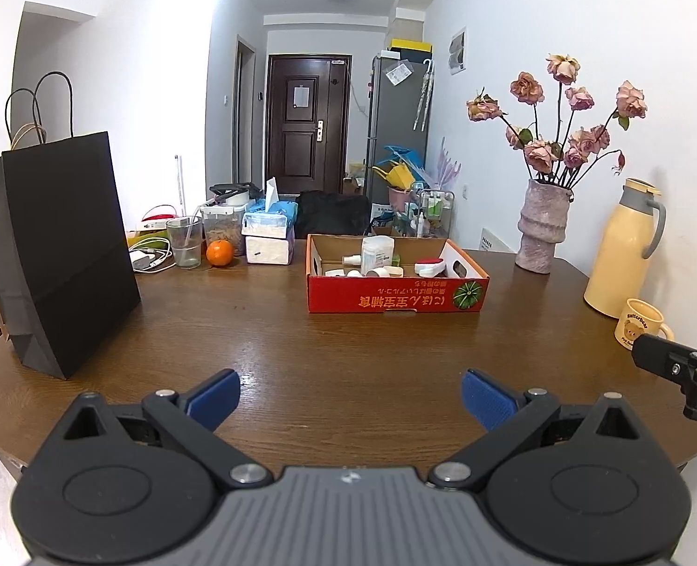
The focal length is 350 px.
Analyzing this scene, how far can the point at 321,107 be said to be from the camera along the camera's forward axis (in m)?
4.537

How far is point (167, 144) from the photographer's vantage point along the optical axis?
8.598ft

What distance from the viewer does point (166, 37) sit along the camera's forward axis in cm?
217.8

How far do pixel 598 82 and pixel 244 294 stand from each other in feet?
4.016

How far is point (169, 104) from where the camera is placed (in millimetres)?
2463

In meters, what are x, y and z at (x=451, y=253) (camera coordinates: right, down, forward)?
(0.235, -0.067, 0.773)

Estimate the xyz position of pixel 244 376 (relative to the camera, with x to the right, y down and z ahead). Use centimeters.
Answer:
(-13.9, 12.5, 44.2)

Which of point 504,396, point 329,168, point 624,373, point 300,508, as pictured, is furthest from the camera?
point 329,168

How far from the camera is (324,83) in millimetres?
4376

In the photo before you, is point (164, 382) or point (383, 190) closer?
point (164, 382)

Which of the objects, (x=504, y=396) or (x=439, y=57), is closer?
(x=504, y=396)

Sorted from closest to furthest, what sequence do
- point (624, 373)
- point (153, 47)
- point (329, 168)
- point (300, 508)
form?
point (300, 508), point (624, 373), point (153, 47), point (329, 168)

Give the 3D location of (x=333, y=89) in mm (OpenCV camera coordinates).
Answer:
(-218, -2752, 4418)

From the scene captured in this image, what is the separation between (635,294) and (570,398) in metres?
0.410

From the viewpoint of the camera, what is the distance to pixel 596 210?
0.888 meters

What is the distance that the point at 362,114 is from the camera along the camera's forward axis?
4576mm

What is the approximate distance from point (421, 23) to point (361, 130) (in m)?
1.889

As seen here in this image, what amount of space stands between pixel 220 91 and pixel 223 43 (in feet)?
1.647

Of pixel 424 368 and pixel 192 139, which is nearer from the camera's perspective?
pixel 424 368

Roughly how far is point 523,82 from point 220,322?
76.2 centimetres

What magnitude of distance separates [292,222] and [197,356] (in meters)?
0.414

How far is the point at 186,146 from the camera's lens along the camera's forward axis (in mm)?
2646

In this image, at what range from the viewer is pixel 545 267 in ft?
2.750
